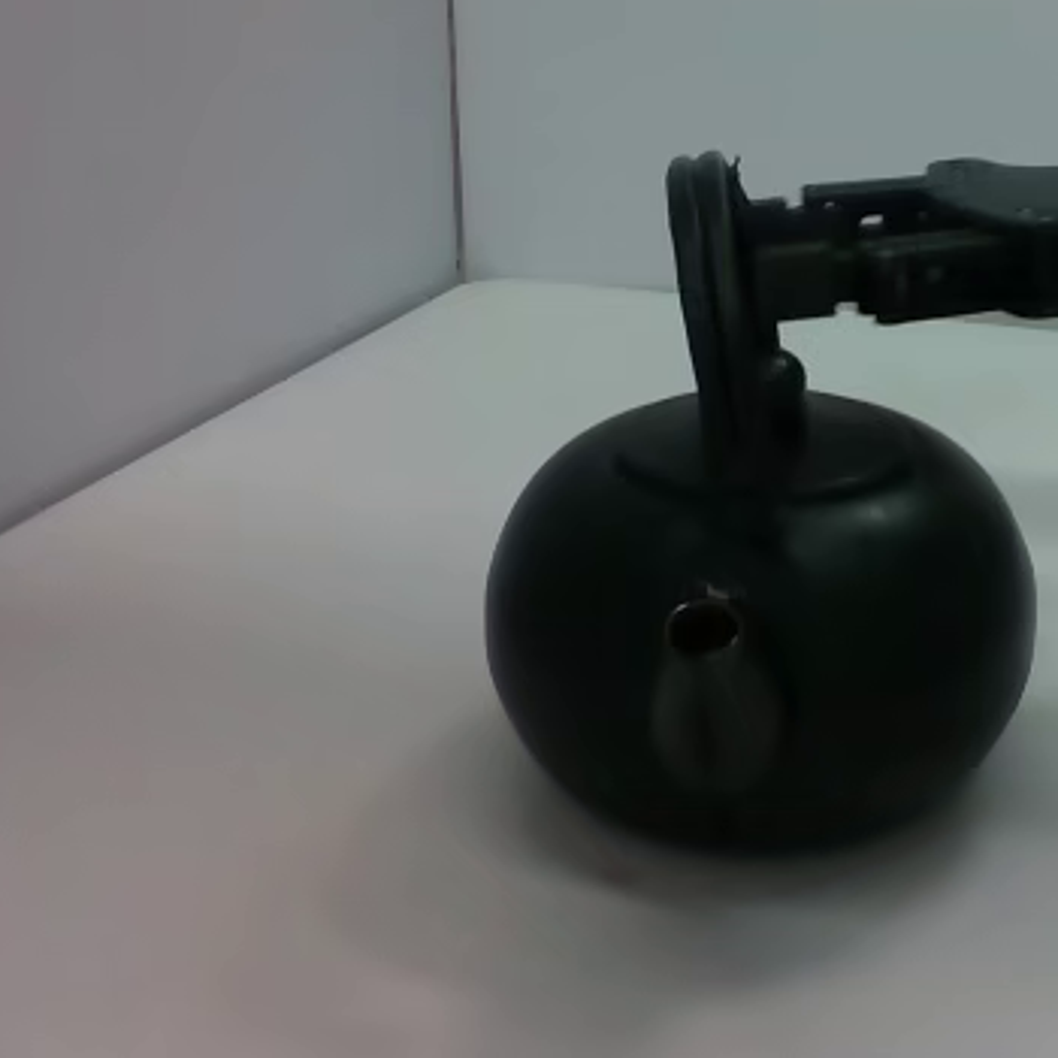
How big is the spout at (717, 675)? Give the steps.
True span: about 4.3 cm
Opposite edges: (717, 600), (717, 793)
Apparent span = 793 - 600 = 193 px
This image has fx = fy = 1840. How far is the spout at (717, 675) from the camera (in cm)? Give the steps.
Depth = focal length * true span / apparent span = 1840 * 4.3 / 193 = 41.0 cm
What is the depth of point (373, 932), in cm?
40.2
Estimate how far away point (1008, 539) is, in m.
0.437
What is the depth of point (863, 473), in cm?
41.6
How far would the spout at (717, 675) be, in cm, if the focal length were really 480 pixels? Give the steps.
Depth = focal length * true span / apparent span = 480 * 4.3 / 193 = 10.7 cm
